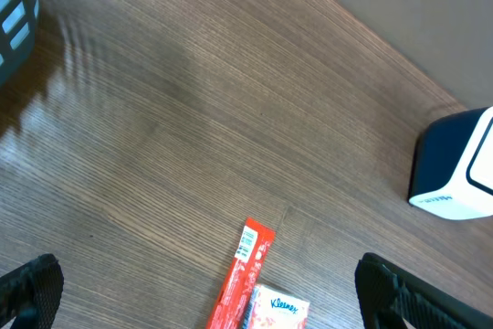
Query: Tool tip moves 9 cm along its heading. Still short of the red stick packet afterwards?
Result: Yes.
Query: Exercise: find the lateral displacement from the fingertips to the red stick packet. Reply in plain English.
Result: The side-to-side move that centers the gripper on the red stick packet is 4.8 cm to the right.
